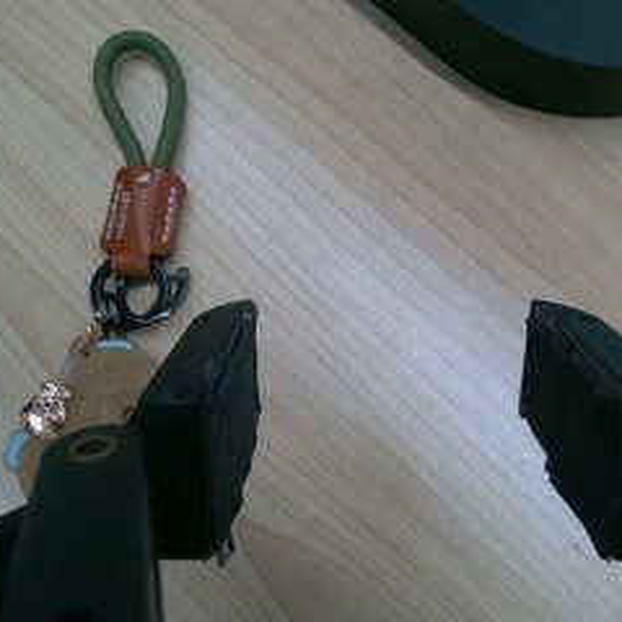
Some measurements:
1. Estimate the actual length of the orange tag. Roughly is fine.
It comes to about 0.04 m.
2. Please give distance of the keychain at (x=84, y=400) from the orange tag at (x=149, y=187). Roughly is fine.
The distance is about 0.08 m.
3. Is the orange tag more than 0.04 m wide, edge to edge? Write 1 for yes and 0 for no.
0
